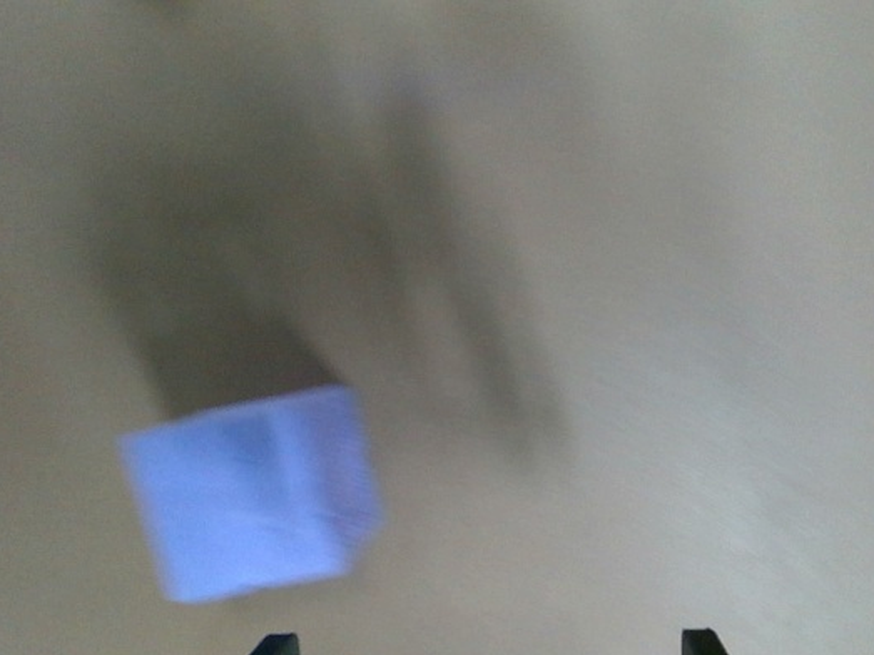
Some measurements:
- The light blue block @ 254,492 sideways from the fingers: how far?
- 8.0 centimetres to the left
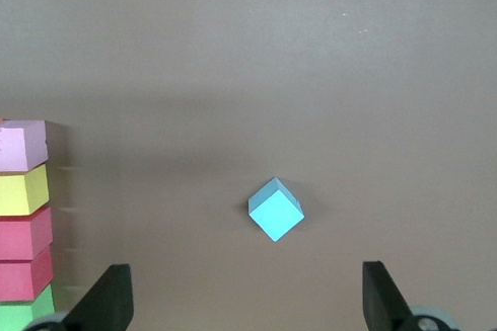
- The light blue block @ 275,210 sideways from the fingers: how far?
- 1.7 centimetres to the right
